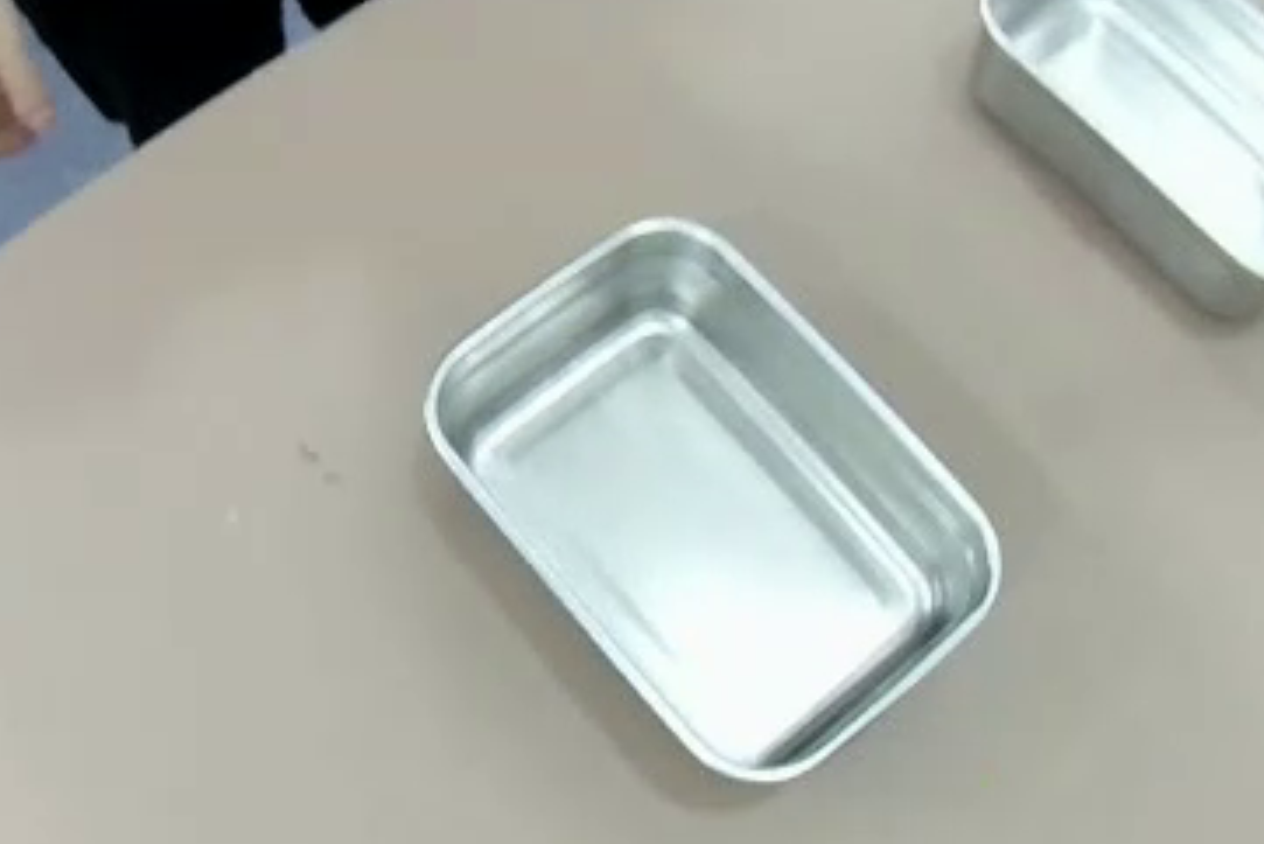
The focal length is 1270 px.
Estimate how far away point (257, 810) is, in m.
0.439
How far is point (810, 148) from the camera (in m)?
0.503
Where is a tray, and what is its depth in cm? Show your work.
Location: (723, 502)
Opposite edges: (574, 612), (851, 371)
Span in pixels = sqrt((851 - 574)**2 + (612 - 371)**2) = 367 px
Actual span ~ 12.9 cm
Depth = focal length * actual span / span in pixels = 1270 * 12.9 / 367 = 44.6 cm
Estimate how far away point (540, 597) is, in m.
0.456
